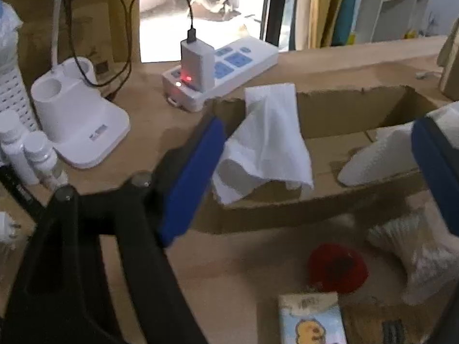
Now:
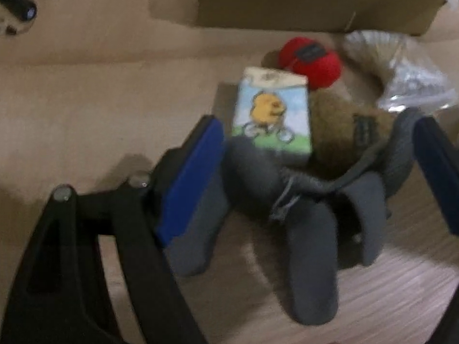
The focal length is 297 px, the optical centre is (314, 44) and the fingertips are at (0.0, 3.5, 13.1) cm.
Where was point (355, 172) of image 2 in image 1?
out of view
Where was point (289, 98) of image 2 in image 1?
[326, 321]
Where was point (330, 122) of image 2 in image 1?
[363, 336]
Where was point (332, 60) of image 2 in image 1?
[358, 266]
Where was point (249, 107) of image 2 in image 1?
[294, 336]
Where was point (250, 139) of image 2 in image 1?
out of view
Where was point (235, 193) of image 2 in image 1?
out of view
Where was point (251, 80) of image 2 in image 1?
[290, 310]
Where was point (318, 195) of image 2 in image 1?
out of view
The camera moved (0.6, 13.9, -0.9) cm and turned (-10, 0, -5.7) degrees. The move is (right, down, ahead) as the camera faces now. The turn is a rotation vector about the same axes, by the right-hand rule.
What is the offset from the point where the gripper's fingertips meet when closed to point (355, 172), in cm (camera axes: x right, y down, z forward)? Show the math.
Same point in image 1: out of view, so can't triangulate
Depth by eye: about 14.0 cm
Right of the camera: about 2.1 cm
Down from the camera: about 6.5 cm
From the fingertips = (right, down, depth) - fingertips = (2.1, 6.5, 14.0) - (0.0, 3.5, 13.1) = (2.1, 3.0, 0.9) cm
Would closing now pinch that exact spot? no
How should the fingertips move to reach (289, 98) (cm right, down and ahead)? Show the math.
Same point in image 1: (326, 321)
Lens distortion: too large to triangulate
Depth by eye: about 18.7 cm
Right of the camera = (x - centre x) * depth / focal length = (289 - 314) * 18.7 / 297 = -1.6 cm
Down from the camera = (y - centre y) * depth / focal length = (98 - 44) * 18.7 / 297 = 3.4 cm
From the fingertips = (right, down, depth) - fingertips = (-1.6, 3.4, 18.7) - (0.0, 3.5, 13.1) = (-1.6, -0.1, 5.6) cm
Would closing now pinch that exact spot? no
